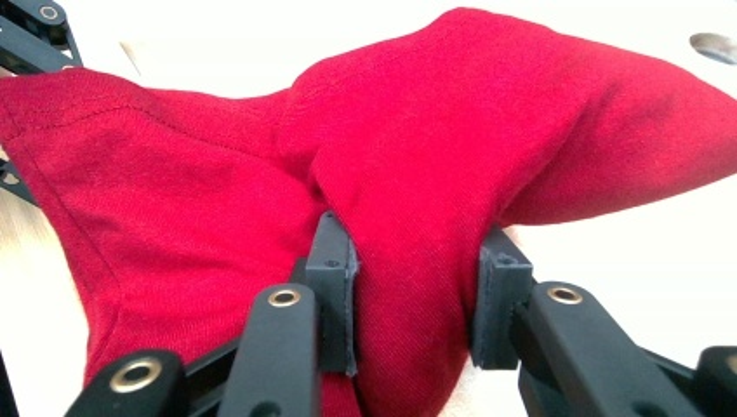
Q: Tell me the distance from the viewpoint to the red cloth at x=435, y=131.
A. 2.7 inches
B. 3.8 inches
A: B.
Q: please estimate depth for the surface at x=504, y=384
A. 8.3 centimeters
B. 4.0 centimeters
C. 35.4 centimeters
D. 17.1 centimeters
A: D.
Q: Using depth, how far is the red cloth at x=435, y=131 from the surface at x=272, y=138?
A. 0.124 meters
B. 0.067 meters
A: B.
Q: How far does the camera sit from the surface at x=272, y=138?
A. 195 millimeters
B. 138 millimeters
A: B.
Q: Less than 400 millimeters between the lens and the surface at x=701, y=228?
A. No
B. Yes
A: B.
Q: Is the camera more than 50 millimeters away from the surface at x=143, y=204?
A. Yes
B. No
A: A.
